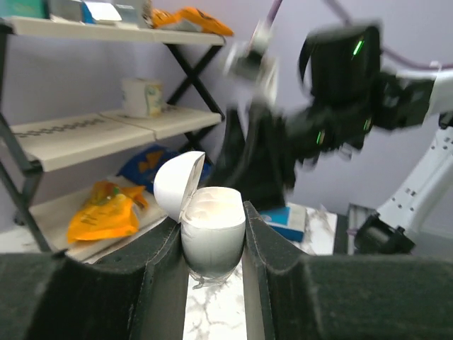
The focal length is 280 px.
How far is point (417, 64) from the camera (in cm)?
63.3
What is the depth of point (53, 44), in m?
0.646
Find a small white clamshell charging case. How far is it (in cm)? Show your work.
Pixel: (209, 214)
Endpoints: (177, 155), (233, 268)
Size in the image = √((233 − 177)² + (268 − 155)²) = 126 px
True size ≈ 5.0 cm
Distance from the camera = focal length × true size ÷ size in the image = 280 × 5.0 ÷ 126 = 11.1 cm
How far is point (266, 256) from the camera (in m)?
0.077
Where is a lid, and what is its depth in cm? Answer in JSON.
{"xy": [177, 178], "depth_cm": 10.1}
